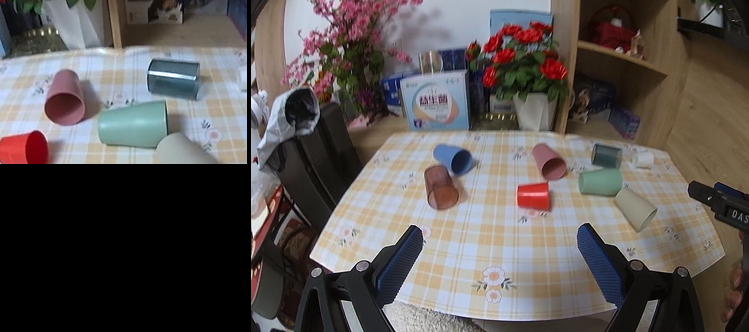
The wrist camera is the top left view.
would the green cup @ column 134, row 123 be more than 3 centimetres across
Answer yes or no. yes
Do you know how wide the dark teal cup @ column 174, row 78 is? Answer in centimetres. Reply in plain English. The true width of the dark teal cup @ column 174, row 78 is 9.7 centimetres.
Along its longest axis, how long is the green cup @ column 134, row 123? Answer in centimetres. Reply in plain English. The real-world length of the green cup @ column 134, row 123 comes to approximately 10.8 centimetres.
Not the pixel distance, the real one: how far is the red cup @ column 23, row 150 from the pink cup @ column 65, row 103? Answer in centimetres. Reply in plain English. As the crow flies, the red cup @ column 23, row 150 to the pink cup @ column 65, row 103 is 15.9 centimetres.
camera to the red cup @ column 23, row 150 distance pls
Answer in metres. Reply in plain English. Seen from the camera, the red cup @ column 23, row 150 lies at a depth of 0.378 metres.
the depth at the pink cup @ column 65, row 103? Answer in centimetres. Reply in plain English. The pink cup @ column 65, row 103 is at a depth of 51.6 centimetres.
